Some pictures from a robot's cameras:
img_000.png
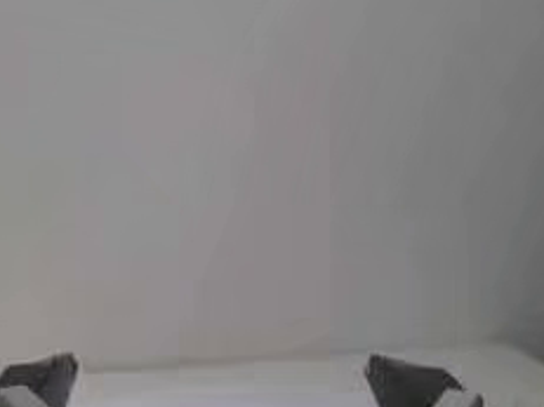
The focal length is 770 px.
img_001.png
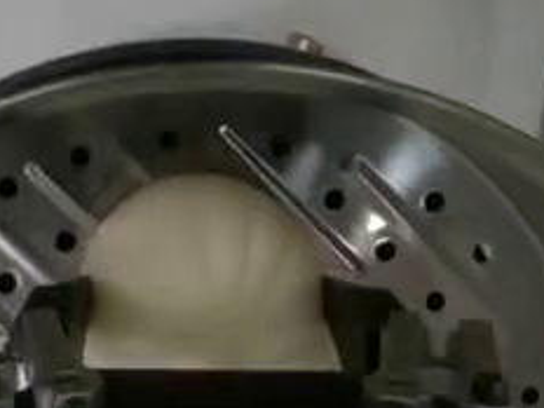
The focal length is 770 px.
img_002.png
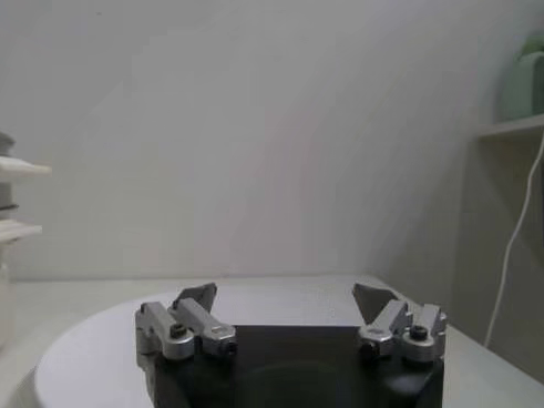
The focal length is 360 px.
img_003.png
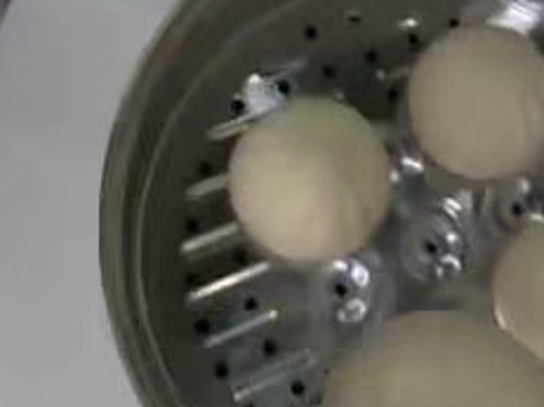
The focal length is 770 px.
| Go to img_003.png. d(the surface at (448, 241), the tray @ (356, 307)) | 56 mm |
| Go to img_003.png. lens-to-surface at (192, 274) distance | 374 mm |
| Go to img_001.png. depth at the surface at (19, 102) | 189 mm |
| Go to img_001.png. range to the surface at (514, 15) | 400 mm |
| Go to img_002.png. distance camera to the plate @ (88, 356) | 322 mm |
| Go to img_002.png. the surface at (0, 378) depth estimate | 314 mm |
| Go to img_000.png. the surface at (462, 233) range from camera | 698 mm |
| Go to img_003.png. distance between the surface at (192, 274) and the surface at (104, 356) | 162 mm |
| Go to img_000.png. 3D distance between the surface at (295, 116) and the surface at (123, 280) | 206 mm |
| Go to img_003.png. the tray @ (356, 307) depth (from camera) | 371 mm |
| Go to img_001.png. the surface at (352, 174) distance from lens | 253 mm |
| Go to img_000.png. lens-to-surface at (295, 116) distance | 671 mm |
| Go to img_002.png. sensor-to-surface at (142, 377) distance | 312 mm |
